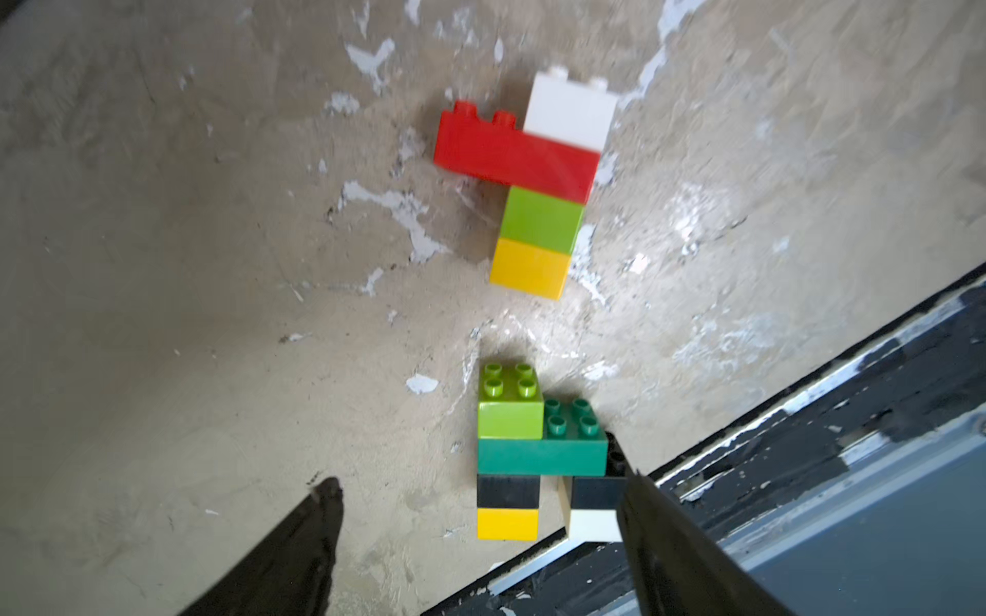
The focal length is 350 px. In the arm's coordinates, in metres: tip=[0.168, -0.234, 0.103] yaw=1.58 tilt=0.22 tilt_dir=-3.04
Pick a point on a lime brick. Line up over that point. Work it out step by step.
Lime brick: at (511, 399)
Going straight down, the gripper lands at: (493, 358)
Gap right in the picture: about 0.009 m
Gap up in the picture: about -0.010 m
Picture right, in the arm's axes = (cos(yaw), sin(yaw)) = (cos(1.58), sin(1.58)) = (-0.009, 1.000)
Picture up, in the arm's axes = (-sin(yaw), cos(yaw)) = (-1.000, -0.009)
Move = gap right * picture right + gap up * picture up = 0.009 * (-0.009, 1.000) + (-0.010) * (-1.000, -0.009) = (0.010, 0.009) m
Goal = tip + move = (0.168, -0.234) + (0.010, 0.009) = (0.178, -0.225) m
Distance to move = sqrt(0.010^2 + 0.009^2) = 0.013 m
Lined up before moving (within 0.02 m)? 0.013 < 0.02, so yes
